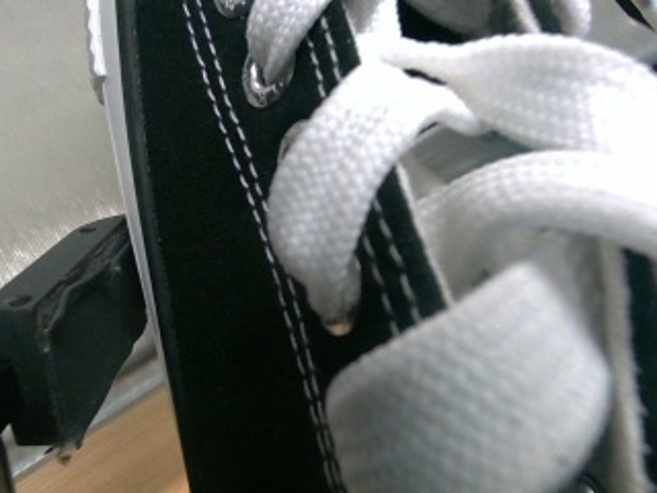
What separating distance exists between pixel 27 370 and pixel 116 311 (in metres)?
0.019

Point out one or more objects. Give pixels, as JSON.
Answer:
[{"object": "sneaker", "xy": [274, 255]}]

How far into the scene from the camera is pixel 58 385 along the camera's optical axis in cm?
6.7

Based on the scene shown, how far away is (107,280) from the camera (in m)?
0.079

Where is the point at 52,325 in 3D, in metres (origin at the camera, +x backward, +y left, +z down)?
(-0.066, 0.043, 0.012)

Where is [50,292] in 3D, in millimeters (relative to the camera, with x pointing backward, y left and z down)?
(-68, 45, 7)

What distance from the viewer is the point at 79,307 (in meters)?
0.072

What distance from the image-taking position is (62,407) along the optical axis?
0.224 feet

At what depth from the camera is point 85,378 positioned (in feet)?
0.242

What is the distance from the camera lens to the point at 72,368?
71mm

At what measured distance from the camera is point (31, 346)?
6.4 cm

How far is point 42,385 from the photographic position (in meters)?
0.066
